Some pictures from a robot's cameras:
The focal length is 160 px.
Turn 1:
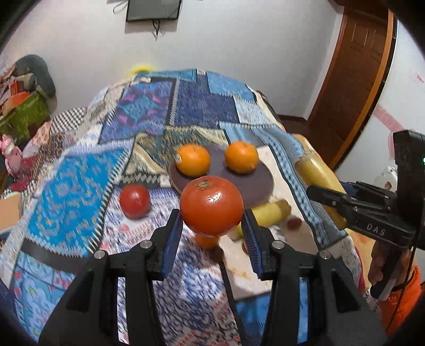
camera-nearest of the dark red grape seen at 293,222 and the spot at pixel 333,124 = The dark red grape seen at 293,222.
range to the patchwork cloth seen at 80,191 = 224 millimetres.
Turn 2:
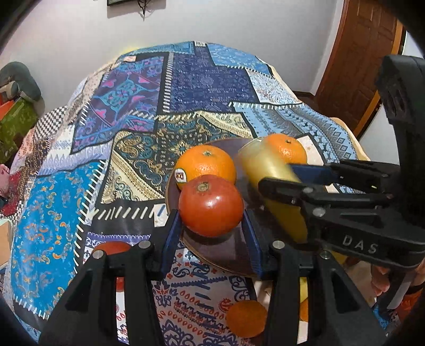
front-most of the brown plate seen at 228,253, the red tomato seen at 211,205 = The red tomato.
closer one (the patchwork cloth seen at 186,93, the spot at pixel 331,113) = The patchwork cloth seen at 186,93.
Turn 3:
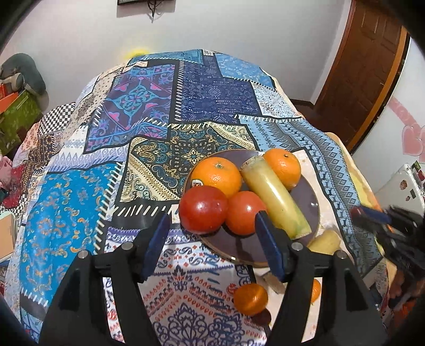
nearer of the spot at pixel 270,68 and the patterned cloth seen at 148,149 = The patterned cloth seen at 148,149.
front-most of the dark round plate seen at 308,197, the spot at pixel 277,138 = The dark round plate seen at 308,197.
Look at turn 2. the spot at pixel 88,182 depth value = 175 millimetres.
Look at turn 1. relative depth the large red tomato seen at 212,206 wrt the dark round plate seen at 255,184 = -201 millimetres.
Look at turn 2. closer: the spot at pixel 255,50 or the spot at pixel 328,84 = The spot at pixel 255,50.
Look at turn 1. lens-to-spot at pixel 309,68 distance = 1480 millimetres.
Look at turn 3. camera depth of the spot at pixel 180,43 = 934 millimetres.
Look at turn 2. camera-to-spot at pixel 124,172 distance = 182 millimetres.
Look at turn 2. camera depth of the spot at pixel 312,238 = 64 millimetres.
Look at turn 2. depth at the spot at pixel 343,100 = 1318 millimetres.
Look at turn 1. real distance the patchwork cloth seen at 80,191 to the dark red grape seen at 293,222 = 379 millimetres.
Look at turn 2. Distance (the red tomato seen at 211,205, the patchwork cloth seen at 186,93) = 289 millimetres.
